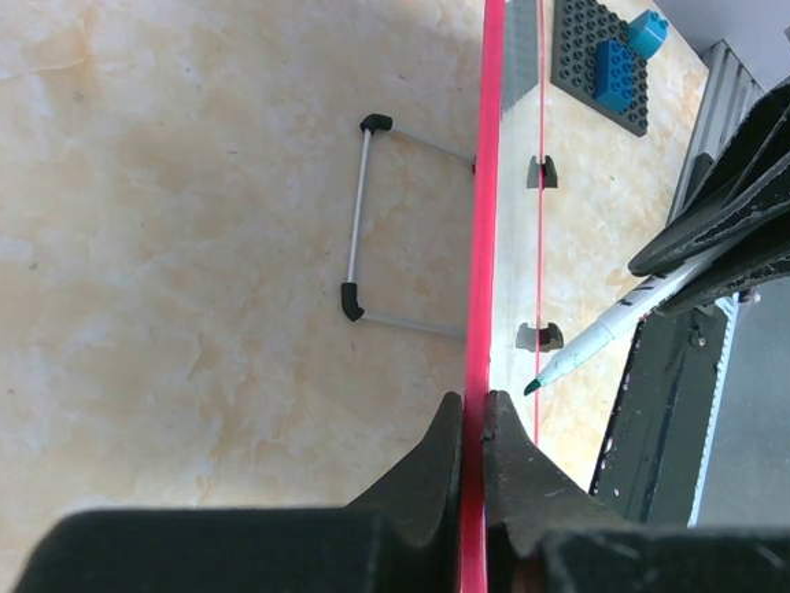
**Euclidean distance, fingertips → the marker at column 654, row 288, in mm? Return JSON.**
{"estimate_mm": 83}

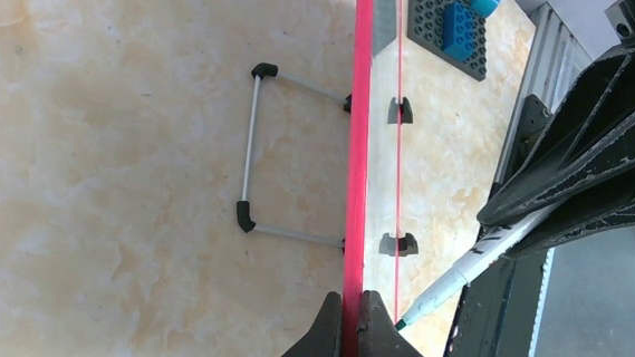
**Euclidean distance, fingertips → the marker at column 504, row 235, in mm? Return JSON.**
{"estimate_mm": 71}

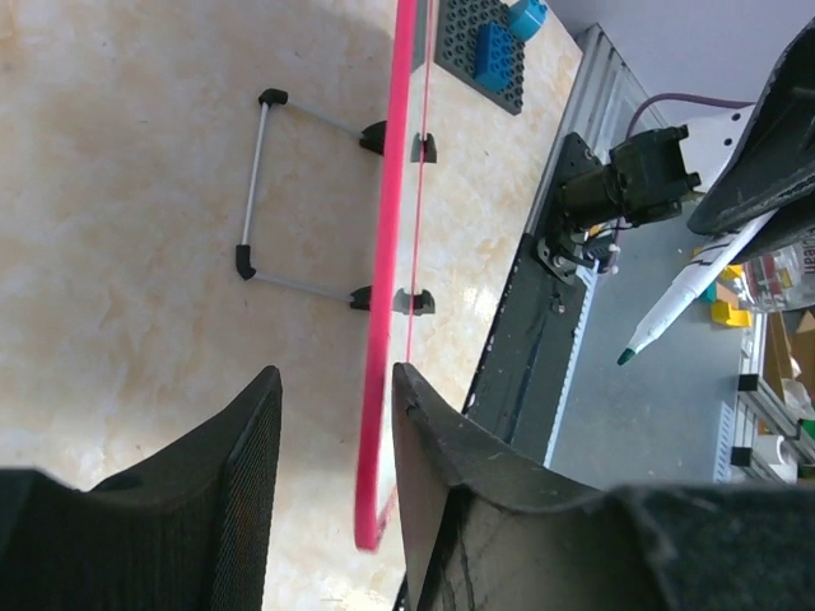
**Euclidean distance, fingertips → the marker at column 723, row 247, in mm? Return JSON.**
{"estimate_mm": 150}

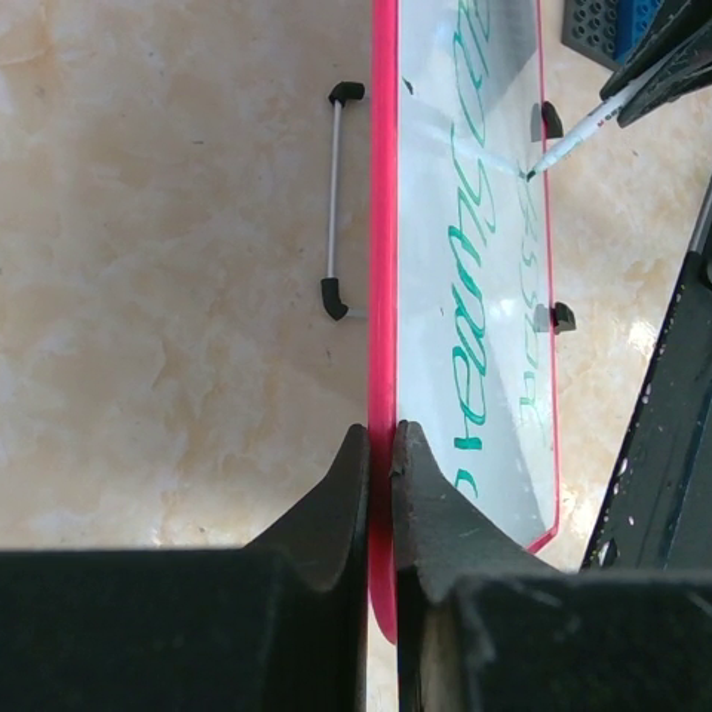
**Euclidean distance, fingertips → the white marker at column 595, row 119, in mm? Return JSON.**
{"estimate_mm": 264}

